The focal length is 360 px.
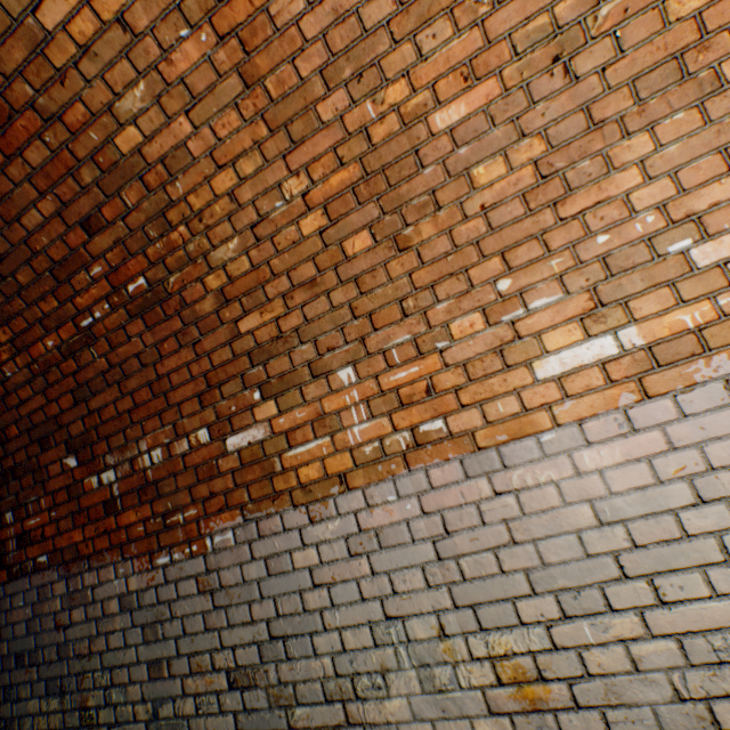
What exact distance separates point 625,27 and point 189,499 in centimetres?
284

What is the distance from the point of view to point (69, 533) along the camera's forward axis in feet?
7.82

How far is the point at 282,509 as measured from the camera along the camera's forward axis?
5.98 ft

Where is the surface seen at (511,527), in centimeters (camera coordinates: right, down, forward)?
(57, 64, 143)

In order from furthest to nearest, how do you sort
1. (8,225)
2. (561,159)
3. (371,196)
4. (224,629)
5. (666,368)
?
(8,225) > (224,629) > (371,196) > (561,159) > (666,368)

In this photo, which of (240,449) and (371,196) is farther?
(240,449)

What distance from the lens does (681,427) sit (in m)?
1.27

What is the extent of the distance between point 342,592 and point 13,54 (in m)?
2.77

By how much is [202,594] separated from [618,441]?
2116 millimetres

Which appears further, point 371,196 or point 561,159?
point 371,196

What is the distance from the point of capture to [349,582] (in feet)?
5.42

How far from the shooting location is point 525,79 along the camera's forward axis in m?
1.42

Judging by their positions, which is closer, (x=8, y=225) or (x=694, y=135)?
(x=694, y=135)

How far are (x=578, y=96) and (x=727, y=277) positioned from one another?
2.80ft

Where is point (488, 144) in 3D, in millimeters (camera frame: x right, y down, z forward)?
(507, -905, 1496)

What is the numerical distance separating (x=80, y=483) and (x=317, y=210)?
2.31m

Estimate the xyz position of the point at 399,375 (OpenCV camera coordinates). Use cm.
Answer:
(16, 5, 166)

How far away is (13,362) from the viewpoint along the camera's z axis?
2.43 metres

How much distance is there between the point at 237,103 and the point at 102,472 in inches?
88.7

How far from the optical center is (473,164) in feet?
5.00

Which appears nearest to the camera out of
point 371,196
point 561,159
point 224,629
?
point 561,159

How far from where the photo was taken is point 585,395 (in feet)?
4.54

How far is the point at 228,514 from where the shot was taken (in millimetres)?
1938
